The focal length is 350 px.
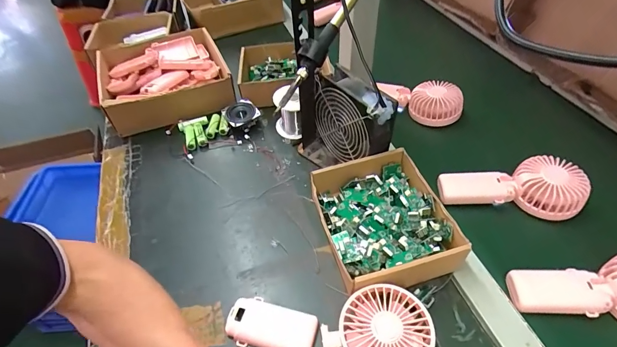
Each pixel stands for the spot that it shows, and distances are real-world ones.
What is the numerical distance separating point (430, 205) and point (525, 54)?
0.449 m

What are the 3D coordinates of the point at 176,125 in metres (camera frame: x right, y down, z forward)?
(-0.222, -0.082, 0.598)

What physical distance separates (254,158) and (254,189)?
0.061 meters

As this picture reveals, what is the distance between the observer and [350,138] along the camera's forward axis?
485mm

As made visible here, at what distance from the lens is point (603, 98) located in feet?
1.887

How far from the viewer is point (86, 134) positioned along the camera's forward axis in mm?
1269

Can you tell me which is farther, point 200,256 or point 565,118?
point 565,118

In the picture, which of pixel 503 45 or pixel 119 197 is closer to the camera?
pixel 119 197

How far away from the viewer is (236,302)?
1.274 ft

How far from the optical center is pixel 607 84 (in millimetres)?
586

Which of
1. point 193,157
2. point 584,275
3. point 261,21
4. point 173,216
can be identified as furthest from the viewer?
point 261,21

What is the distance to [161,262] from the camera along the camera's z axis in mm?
445

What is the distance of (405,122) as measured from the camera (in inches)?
25.50

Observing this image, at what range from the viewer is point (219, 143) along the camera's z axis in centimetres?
57.4

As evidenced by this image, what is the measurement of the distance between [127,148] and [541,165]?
2.019 ft

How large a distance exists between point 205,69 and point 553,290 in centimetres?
63.9

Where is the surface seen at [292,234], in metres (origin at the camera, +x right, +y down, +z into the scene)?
(-0.021, 0.079, 0.455)

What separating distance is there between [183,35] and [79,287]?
527mm

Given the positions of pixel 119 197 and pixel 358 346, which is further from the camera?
pixel 119 197

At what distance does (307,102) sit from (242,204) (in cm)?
17.2

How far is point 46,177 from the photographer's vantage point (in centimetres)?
103.5

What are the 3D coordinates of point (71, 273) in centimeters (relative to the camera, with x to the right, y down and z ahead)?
(-20.4, 8.6, 30.7)

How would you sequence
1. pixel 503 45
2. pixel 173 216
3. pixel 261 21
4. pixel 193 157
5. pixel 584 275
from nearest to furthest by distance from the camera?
pixel 584 275 < pixel 173 216 < pixel 193 157 < pixel 503 45 < pixel 261 21
